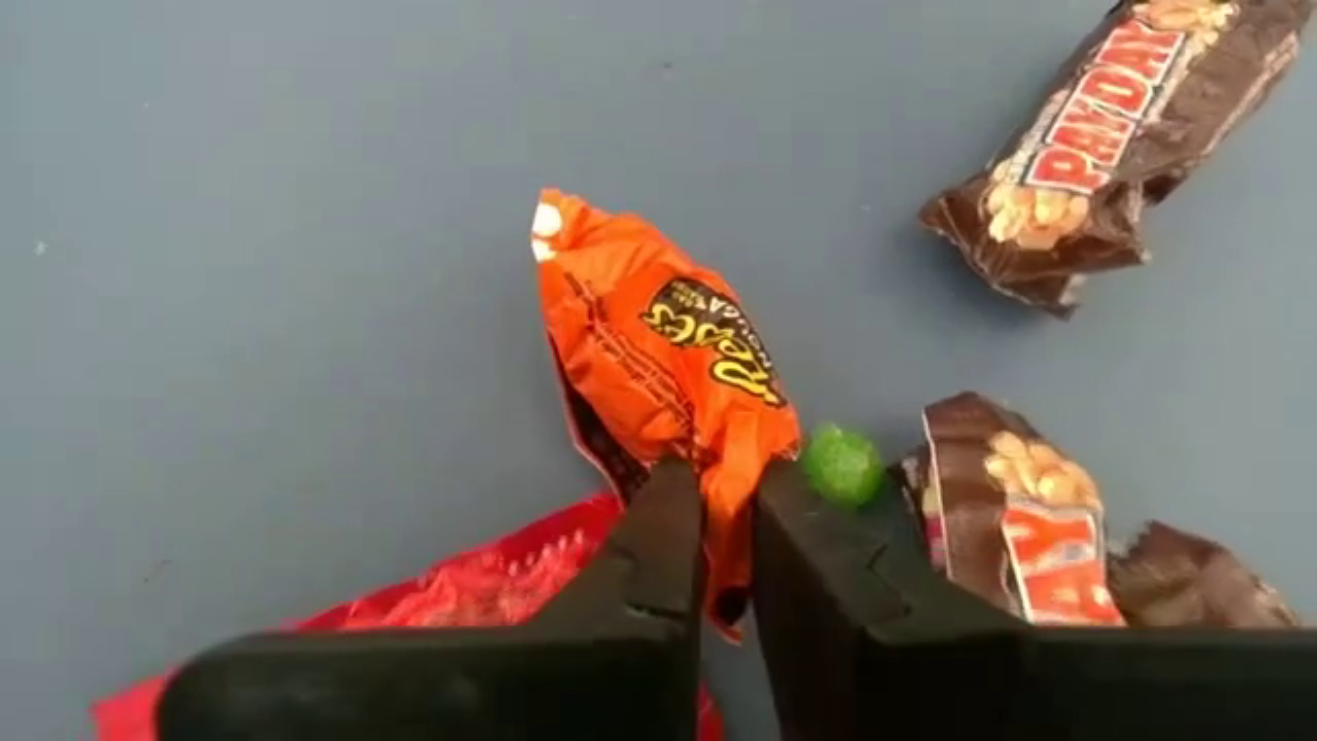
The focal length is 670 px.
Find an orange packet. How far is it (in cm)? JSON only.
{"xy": [665, 363], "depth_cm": 10.4}
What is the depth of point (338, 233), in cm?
12.6
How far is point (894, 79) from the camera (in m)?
0.158
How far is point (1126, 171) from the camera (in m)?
0.128
